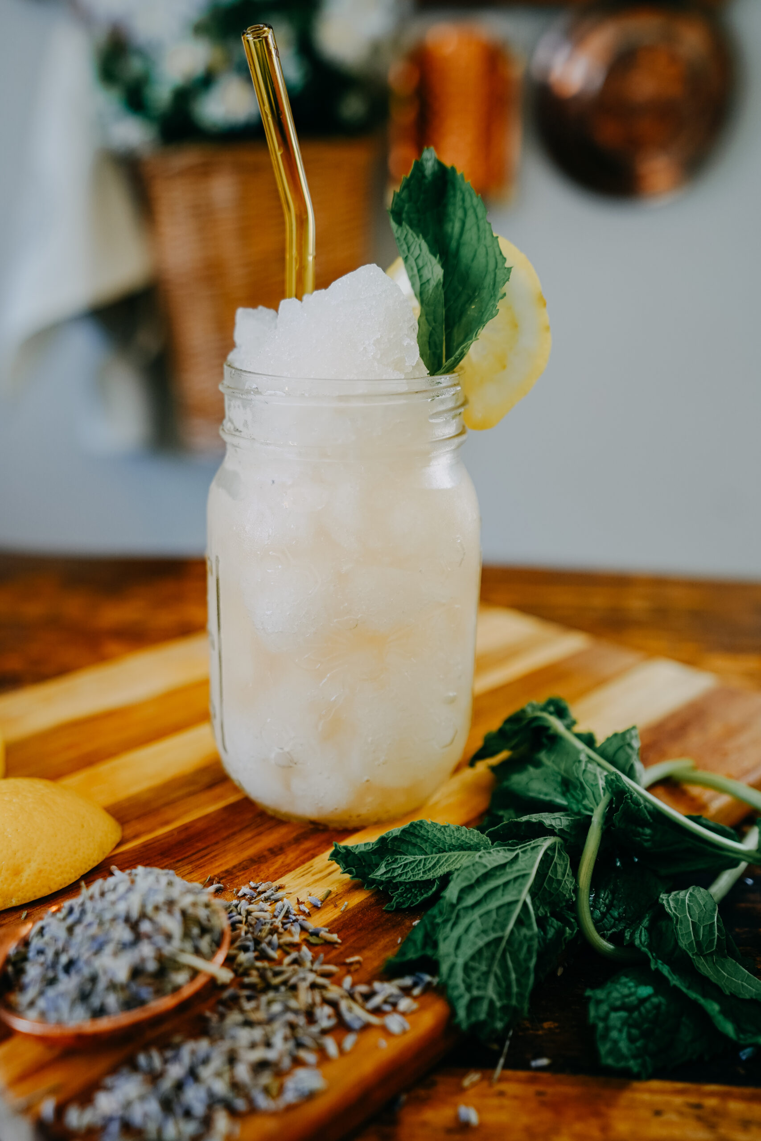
Q: What's the spatial distance between the lemon slice at [501, 342] and the bent glass straw at [284, 159]? Roughly is fine. Say it as you would aloud.
A: Eight centimetres.
Q: Not the pixel distance, the real one: how far is the mason jar at [341, 593] from the wicker basket at [241, 249]? Roughly is fine. Say it as you would aloud.
A: Thirty-four centimetres.
Q: I'm wondering whether the lemon slice at [501, 342] is less wide than 2 centimetres.
A: No.
Q: Check the length of the mint leaf garnish at [446, 259]. Roughly is fine. Say it as you would aloud.
A: Six centimetres.
